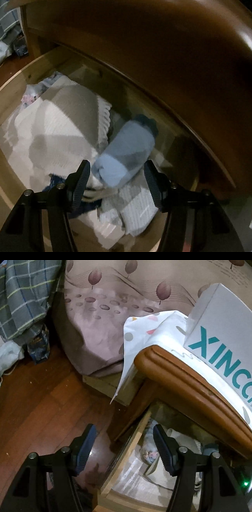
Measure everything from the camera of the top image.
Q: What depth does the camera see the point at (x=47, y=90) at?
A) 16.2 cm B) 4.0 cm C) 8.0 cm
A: A)
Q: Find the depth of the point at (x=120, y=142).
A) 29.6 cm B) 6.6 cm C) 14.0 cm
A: C)
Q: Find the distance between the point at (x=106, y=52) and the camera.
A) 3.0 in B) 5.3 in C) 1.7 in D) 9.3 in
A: A)
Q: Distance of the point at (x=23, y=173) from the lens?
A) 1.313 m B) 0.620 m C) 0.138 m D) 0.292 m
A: C)
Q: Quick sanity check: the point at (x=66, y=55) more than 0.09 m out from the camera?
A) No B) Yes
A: B)
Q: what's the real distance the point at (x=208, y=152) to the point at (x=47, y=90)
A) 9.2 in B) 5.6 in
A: A)
